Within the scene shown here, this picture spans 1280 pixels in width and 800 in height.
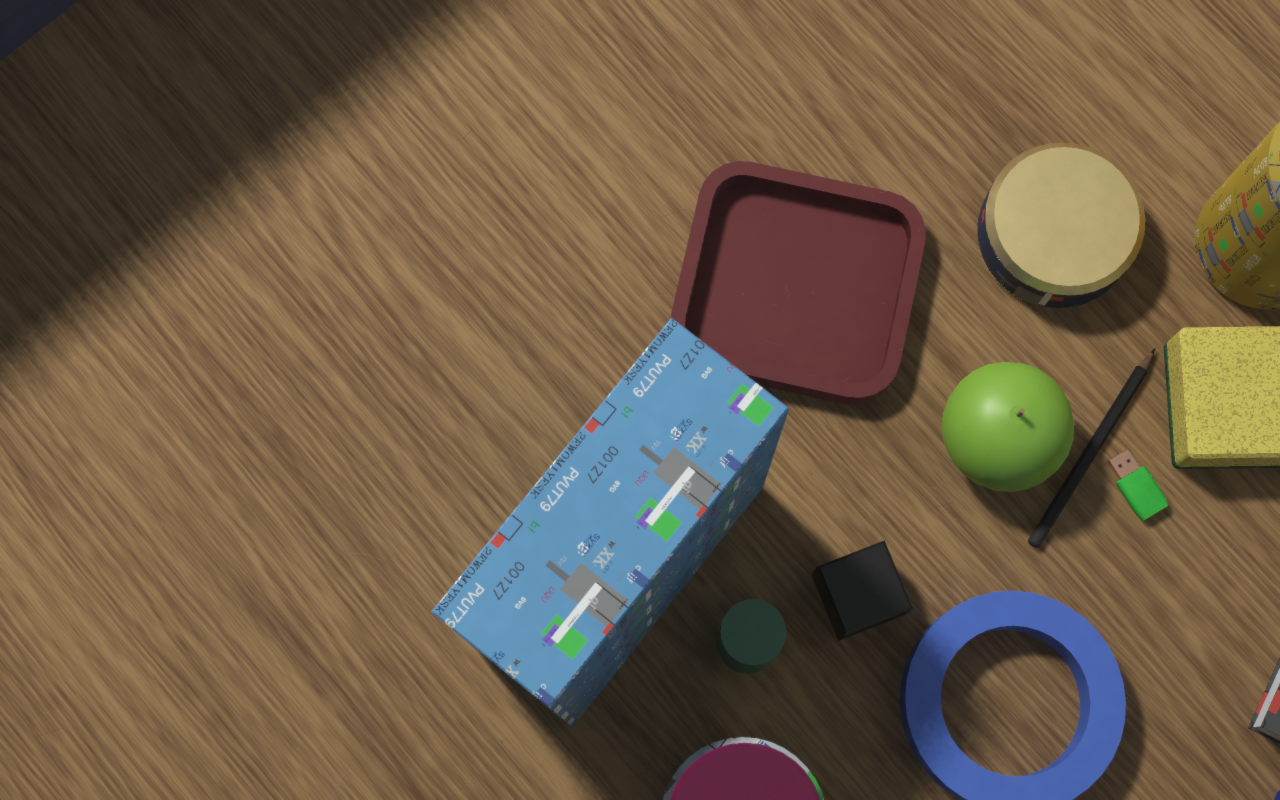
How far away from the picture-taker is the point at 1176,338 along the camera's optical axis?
39.32 inches

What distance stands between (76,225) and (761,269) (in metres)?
0.38

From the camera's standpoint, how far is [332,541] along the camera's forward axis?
1008 mm

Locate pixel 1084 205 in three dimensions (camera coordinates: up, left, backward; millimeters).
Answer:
(103, -236, -1006)

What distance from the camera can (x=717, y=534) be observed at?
0.95 m

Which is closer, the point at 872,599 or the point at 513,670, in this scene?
the point at 513,670

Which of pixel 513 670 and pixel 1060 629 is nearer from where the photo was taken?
pixel 513 670

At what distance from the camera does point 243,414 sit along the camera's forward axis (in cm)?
102.3

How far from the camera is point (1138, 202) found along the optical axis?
100.7cm

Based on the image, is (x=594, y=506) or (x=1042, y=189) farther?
(x=1042, y=189)

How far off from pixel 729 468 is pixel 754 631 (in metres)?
0.15

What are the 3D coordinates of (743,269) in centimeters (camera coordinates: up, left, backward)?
(7.1, -5.7, -103.4)

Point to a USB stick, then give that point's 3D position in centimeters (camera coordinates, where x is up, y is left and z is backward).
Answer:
[1137, 486], at (-4.6, -26.3, -100.2)

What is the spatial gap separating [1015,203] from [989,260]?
0.04 metres

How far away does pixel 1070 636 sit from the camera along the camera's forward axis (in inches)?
38.18

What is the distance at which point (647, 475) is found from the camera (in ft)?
2.63

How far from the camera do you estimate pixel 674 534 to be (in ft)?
2.61

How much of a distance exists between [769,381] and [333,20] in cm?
32.3
